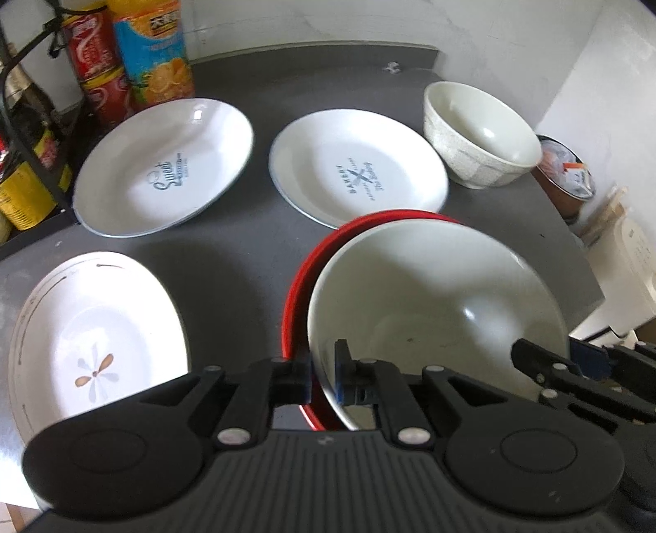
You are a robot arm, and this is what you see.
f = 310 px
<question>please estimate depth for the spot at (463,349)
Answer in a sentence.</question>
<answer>In camera coordinates, the spot at (463,349) has a depth of 19.3 centimetres.</answer>
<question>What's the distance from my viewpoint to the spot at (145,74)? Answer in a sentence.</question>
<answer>The camera is separated from the spot at (145,74) by 25.5 centimetres.</answer>
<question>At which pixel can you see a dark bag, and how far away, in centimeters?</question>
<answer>This image doesn't seem to have a dark bag in it.</answer>
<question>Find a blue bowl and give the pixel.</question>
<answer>I can't tell, because I don't see any blue bowl.</answer>
